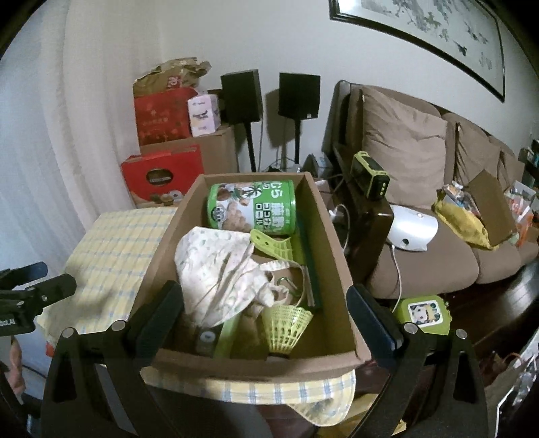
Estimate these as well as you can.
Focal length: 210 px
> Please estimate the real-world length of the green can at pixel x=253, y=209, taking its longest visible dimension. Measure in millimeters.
147 millimeters
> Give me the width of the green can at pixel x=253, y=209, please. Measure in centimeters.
7.9 centimeters
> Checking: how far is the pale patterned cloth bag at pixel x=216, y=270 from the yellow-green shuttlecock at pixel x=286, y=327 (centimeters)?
11.4 centimeters
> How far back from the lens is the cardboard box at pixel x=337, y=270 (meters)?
0.220 meters
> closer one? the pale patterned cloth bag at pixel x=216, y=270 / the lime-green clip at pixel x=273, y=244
the pale patterned cloth bag
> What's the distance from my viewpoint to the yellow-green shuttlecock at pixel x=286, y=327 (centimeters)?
21.7 centimeters
